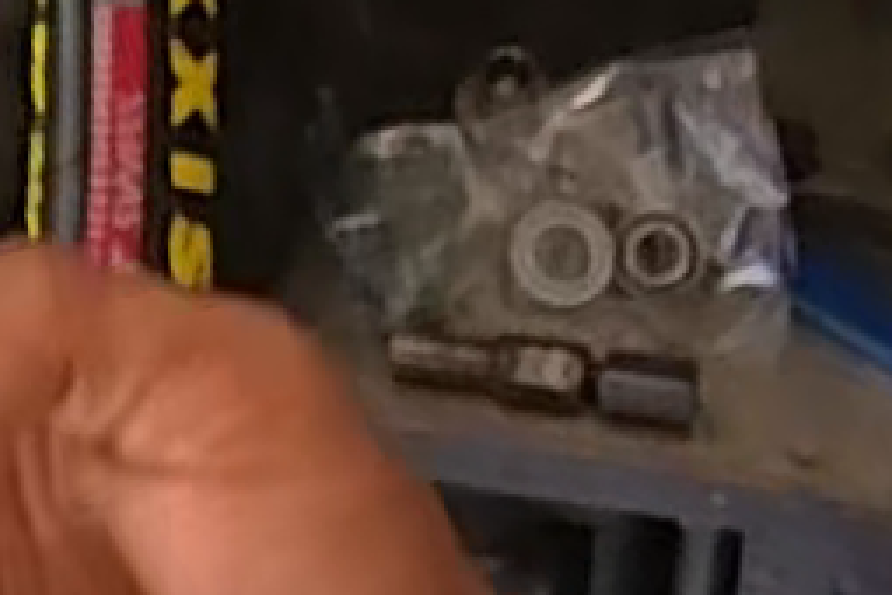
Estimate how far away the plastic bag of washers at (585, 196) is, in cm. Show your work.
Edge pixels: (331, 201), (790, 201)
Physical span ≈ 14.6 cm
Span in the image = 790 − 331 = 459 px
Focal length ≈ 2380 px
Distance from the camera = focal length × physical span / span in the image = 2380 × 14.6 / 459 = 75.7 cm
